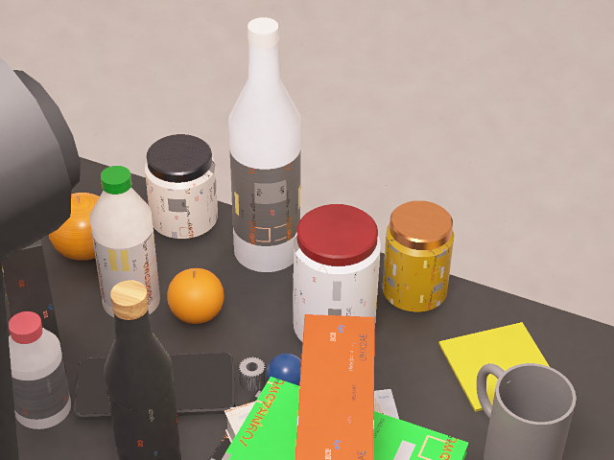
### From where this photo was taken, how far away is the bottle located at (265, 159)? Report lengths in m. Number only.
1.24

### Depth to the jar located at (417, 256), please. Report lengths in m. Number only.
1.25

### I need the actual distance from the jar located at (417, 256) to the bottle located at (265, 159), not the on-screen one. Report lengths in m. Number only.
0.19

